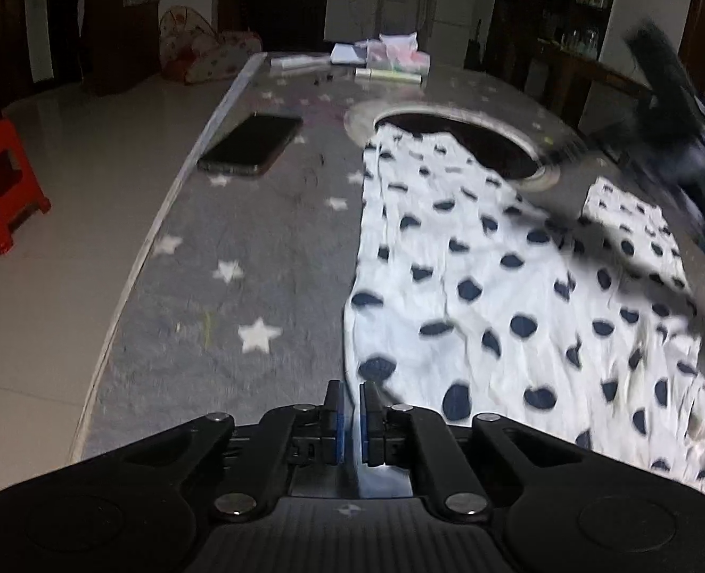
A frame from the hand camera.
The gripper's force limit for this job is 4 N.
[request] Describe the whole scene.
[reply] A white garment with dark spots is spread over a grey table surface printed with white stars, with a black phone lying to its left. A few papers and other small items sit at the far end of the table, and part of a red stool stands on the pale floor at the left. A dark gripper is at the bottom edge, and a blurry dark object is at the upper right.
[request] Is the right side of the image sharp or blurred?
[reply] Partly blurred by motion
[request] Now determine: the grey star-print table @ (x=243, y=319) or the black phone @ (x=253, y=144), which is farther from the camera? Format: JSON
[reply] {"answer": "black phone"}
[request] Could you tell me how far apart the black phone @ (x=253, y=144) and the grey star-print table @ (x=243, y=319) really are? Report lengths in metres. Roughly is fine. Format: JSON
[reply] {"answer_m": 0.26}
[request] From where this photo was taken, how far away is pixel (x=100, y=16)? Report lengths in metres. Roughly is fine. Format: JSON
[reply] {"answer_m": 2.32}
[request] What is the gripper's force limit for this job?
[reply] The force limit is 4 N.
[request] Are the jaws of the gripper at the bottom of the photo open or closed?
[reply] The gripper is nearly closed, with only a narrow gap between its jaws.
